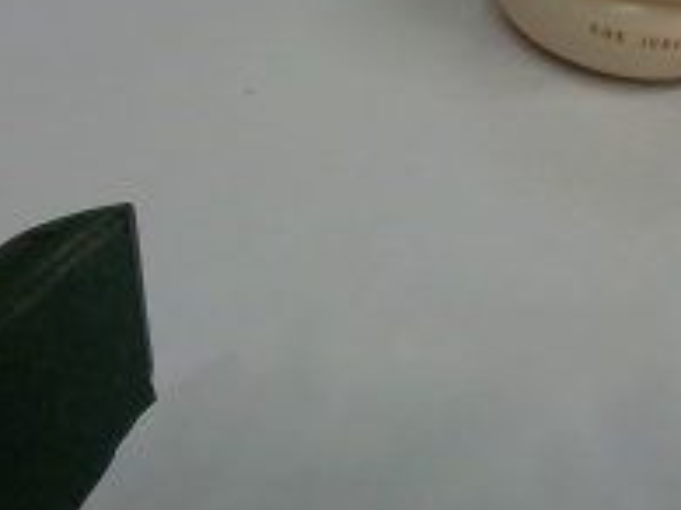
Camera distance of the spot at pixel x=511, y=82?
~10.2 in
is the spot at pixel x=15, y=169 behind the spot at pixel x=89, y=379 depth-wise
yep
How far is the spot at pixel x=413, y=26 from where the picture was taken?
~11.1 in
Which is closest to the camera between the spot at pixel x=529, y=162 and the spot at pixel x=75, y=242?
the spot at pixel x=75, y=242
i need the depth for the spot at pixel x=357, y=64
~10.3 in
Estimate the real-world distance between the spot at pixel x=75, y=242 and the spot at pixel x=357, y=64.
~7.7 in
